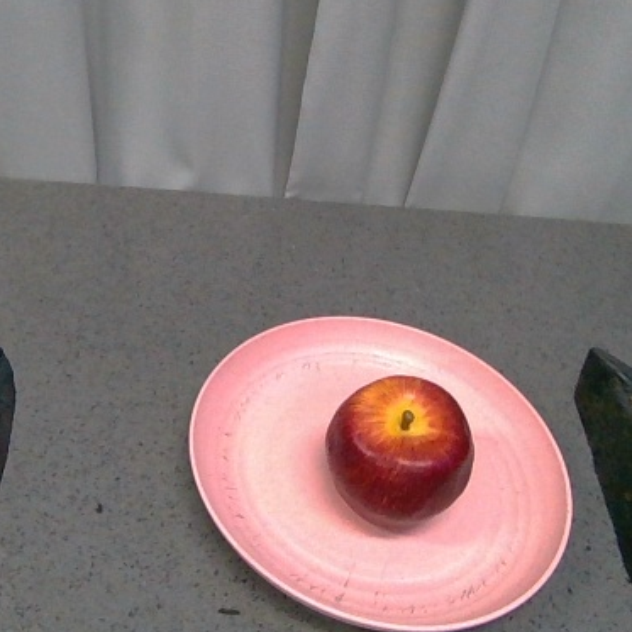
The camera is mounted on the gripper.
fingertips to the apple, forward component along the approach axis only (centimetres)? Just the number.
17.9
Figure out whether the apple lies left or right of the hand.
right
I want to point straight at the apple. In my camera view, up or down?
down
